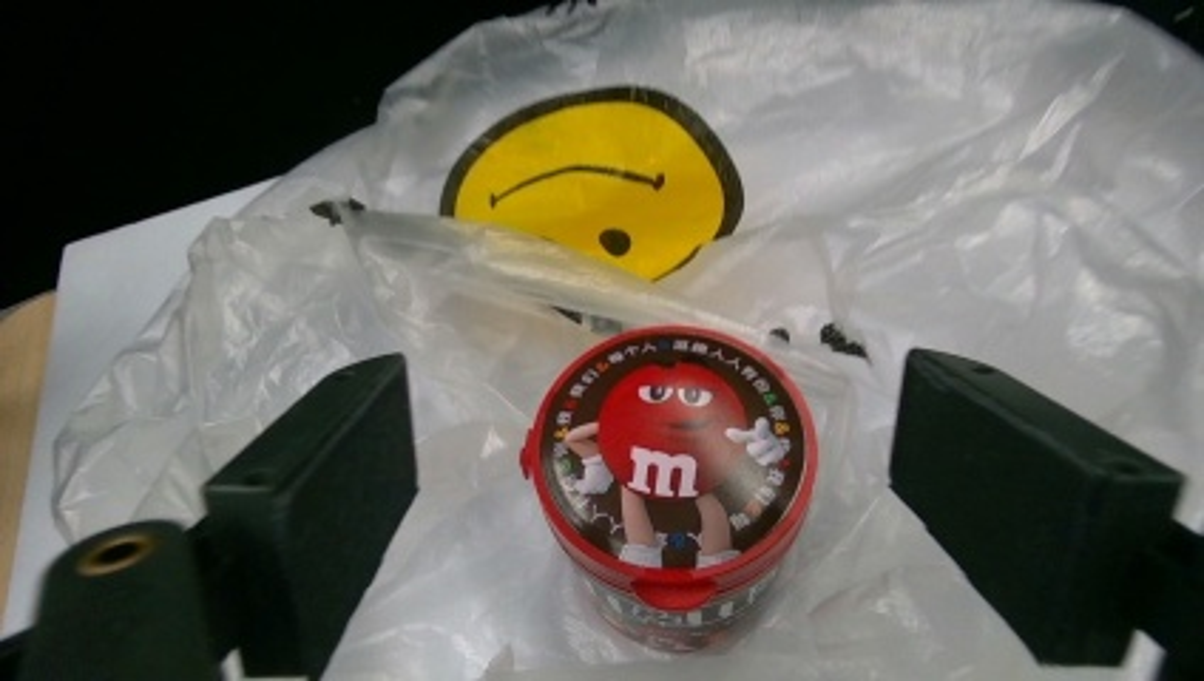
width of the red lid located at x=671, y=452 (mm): 63
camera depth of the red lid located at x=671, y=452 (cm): 13.4
